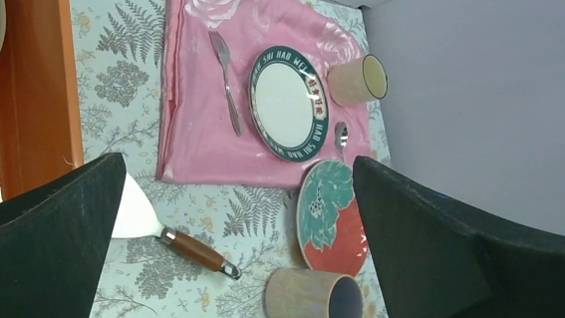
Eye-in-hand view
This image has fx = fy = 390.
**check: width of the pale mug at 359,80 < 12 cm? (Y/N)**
Y.

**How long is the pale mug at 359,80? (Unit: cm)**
About 11.7 cm, I think.

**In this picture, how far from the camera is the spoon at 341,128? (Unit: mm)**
I'd estimate 759 mm.

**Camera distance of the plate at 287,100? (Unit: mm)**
676 mm from the camera.

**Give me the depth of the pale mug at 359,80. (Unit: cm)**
Its depth is about 72.3 cm.

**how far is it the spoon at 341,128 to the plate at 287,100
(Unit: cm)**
Just about 15.0 cm.

